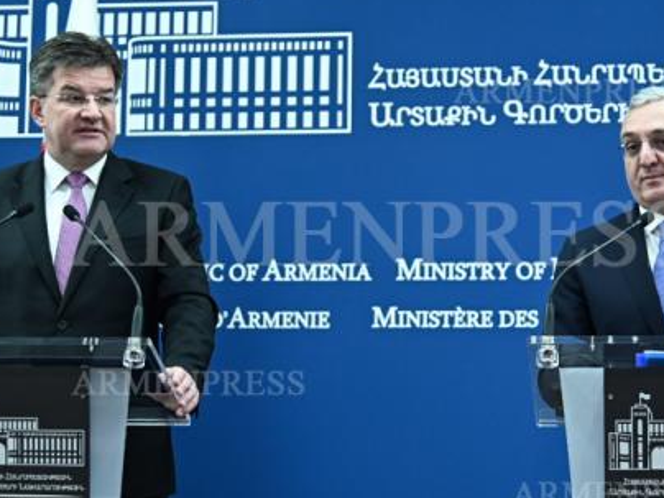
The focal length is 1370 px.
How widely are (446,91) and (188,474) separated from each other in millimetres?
1393

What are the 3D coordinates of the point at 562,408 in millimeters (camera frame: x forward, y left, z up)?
(2463, -417, -288)

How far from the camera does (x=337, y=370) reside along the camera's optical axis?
13.6 feet

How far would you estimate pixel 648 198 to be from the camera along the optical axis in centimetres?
306

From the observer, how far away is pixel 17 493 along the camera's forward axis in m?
2.46

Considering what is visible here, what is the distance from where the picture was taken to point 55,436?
245 centimetres

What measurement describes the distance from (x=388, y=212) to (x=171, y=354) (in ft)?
4.12

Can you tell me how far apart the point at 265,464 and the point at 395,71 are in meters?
1.26

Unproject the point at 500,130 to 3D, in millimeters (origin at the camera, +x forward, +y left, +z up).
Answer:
(4115, -508, 357)

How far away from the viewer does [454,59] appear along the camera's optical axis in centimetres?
415

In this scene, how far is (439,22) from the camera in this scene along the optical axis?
13.7 feet

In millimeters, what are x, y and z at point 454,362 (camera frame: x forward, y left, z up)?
(4070, -364, -337)

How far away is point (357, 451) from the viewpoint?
161 inches

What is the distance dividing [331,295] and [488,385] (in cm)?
55

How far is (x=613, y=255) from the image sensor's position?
10.1 feet

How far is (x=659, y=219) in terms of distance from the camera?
10.1ft

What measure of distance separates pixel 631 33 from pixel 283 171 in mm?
1134

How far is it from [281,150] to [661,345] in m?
2.04
